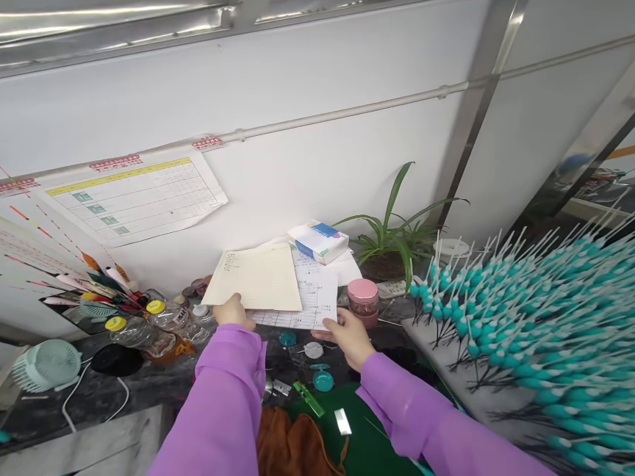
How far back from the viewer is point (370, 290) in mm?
483

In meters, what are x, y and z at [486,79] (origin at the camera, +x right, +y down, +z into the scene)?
(0.302, -0.383, 0.444)

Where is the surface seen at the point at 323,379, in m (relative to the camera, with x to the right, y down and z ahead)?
(0.008, 0.376, 0.505)

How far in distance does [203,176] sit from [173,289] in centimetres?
47.9

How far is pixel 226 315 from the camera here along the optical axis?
0.360 metres

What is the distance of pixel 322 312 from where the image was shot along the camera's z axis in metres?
0.465

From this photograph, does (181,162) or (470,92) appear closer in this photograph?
(181,162)

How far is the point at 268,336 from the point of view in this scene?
599 mm

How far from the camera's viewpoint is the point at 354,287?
19.14 inches

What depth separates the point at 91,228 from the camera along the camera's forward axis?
0.421 metres

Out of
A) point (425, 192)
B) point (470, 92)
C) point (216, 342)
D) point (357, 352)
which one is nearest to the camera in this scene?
point (216, 342)

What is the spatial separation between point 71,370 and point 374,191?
1004mm

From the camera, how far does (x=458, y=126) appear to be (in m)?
0.548

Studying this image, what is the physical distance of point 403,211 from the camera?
0.770 metres

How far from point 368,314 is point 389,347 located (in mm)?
91

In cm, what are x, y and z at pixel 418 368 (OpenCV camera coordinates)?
(19.2, 33.6, 51.5)

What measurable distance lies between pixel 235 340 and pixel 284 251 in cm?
31.5

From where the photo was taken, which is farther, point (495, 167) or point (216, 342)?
point (495, 167)

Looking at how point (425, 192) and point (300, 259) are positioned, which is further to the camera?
point (425, 192)

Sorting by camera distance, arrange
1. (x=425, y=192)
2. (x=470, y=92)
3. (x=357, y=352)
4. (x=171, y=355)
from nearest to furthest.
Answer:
(x=357, y=352), (x=470, y=92), (x=171, y=355), (x=425, y=192)

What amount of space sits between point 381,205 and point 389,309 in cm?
36.5

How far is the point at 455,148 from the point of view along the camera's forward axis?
0.584 m

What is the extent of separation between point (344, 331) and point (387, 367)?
7.8cm
